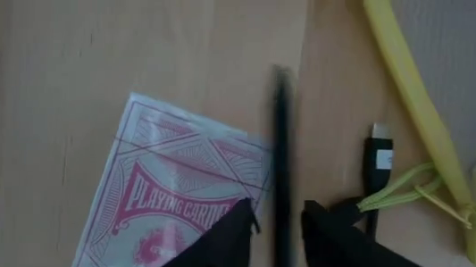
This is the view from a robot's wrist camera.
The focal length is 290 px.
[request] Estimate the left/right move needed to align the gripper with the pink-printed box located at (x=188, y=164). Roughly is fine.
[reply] 4 cm left
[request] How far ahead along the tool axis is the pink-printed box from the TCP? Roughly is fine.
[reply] 3 cm
